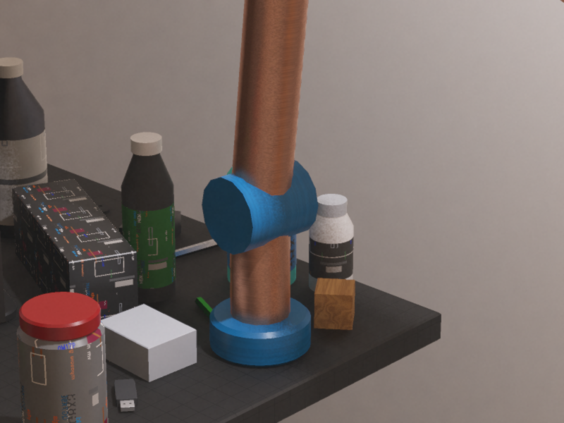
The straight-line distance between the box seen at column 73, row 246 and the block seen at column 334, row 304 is 0.25 metres.
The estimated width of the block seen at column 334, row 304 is 0.04 metres.
